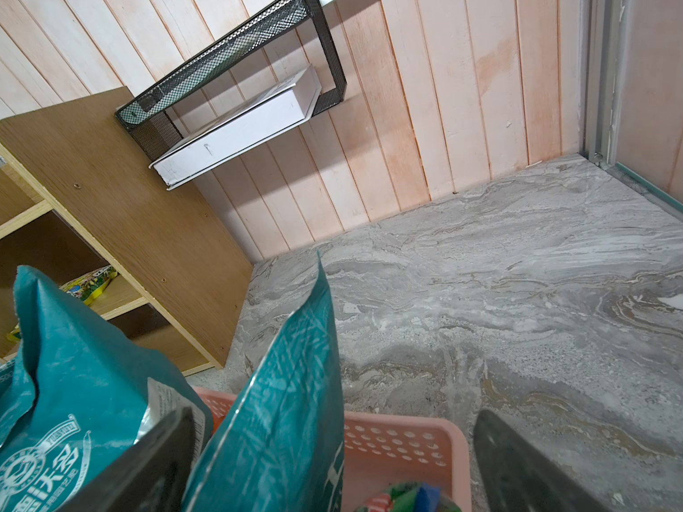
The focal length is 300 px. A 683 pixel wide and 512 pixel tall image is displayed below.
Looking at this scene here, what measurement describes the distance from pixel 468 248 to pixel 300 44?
417mm

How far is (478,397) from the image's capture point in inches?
12.32

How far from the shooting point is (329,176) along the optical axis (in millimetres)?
615

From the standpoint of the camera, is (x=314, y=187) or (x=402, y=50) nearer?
(x=402, y=50)

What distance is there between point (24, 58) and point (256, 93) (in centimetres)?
44.1

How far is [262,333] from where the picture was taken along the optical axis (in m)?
0.522

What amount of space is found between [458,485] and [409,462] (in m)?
0.081

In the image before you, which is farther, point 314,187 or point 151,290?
point 314,187

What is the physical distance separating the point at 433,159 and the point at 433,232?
0.472 feet

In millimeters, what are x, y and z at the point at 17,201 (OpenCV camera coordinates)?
(-616, -97, 547)

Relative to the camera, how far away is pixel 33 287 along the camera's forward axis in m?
0.195

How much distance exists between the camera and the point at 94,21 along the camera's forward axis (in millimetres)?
499

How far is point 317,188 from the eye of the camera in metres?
0.629

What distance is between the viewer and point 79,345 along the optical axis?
0.652 ft

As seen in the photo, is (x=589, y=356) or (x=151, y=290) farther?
(x=151, y=290)

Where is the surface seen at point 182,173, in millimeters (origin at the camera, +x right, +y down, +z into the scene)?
(-251, -121, 463)

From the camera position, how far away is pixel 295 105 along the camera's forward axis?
0.398m

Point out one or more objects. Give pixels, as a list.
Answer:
- teal foil bag [283, 362]
